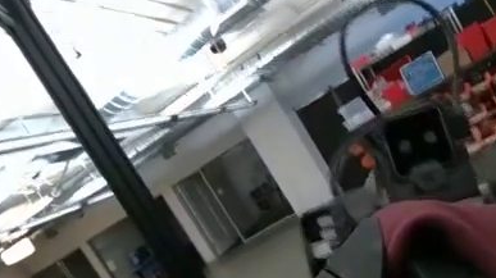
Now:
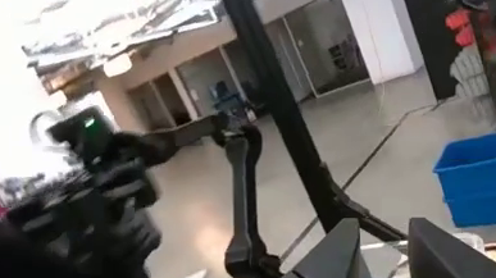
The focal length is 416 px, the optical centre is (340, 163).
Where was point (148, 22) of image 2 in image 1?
[52, 200]
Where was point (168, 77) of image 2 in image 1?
[80, 252]
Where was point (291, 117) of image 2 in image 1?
[191, 276]
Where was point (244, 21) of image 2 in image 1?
[129, 191]
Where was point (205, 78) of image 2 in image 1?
[124, 246]
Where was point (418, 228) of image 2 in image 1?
on the gripper
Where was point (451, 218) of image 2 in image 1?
out of view
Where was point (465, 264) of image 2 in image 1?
on the gripper
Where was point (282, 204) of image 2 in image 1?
out of view
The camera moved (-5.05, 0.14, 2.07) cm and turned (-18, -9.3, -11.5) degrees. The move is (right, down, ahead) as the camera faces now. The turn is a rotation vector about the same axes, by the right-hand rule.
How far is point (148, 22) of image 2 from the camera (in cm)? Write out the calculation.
In image 1: (52, 200)
Lens distortion: small
With the camera's turn undone = (52, 200) rotated by (18, 9.3, 11.5) degrees = (144, 21)
Parallax in x = 144 - 148 = -4 px, too small to triangulate
Depth by eye ≈ 494.3 cm
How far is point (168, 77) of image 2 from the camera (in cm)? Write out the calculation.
In image 1: (80, 252)
Lens distortion: small
With the camera's turn undone = (80, 252) rotated by (18, 9.3, 11.5) degrees = (167, 76)
Parallax in x = 167 - 168 = -1 px, too small to triangulate
Depth by eye ≈ 531.2 cm
